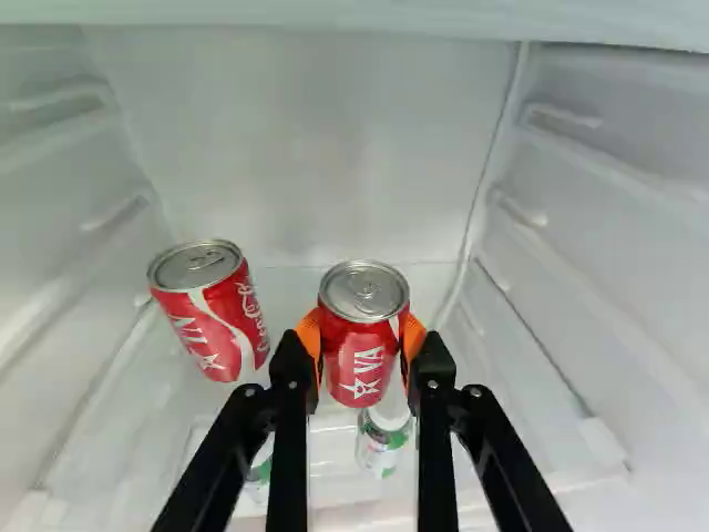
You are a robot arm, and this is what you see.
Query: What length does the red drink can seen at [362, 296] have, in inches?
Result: 4.4 in
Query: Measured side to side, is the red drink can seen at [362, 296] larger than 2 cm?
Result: yes
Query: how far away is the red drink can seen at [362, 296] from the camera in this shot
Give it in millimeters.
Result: 168 mm
